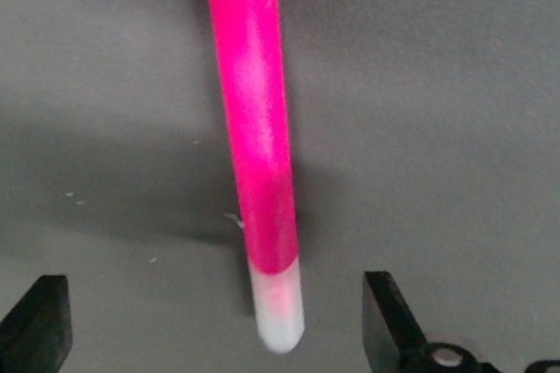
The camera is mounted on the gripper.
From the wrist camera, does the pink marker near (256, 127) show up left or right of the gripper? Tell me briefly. To reach the pink marker near (256, 127), the hand has to go right.
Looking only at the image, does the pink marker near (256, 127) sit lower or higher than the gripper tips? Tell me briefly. The pink marker near (256, 127) is higher in the image.
